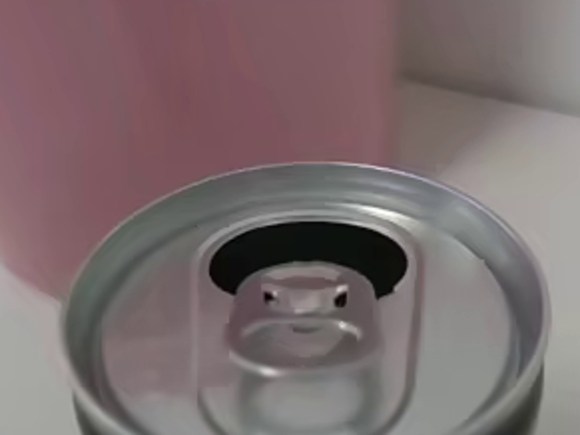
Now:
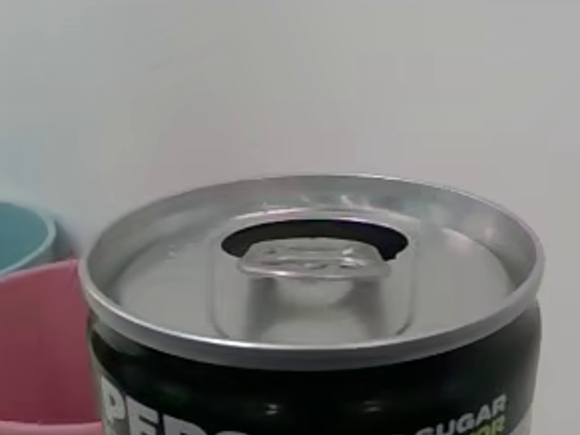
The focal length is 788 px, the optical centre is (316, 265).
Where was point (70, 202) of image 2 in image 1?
out of view
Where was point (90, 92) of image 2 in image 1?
out of view
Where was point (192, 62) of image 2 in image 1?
out of view
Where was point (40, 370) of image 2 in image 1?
out of view
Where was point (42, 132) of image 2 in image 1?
out of view
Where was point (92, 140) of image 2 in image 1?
out of view
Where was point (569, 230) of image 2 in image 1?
out of view
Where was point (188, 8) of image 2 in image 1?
out of view
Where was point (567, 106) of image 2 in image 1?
out of view
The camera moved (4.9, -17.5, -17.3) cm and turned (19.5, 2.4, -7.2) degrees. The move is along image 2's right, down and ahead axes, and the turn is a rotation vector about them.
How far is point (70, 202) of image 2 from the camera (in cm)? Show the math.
Match in image 1: out of view, so can't triangulate
Depth ≈ 48.9 cm
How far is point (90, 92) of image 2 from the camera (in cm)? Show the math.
Match in image 1: out of view, so can't triangulate
Depth ≈ 44.9 cm
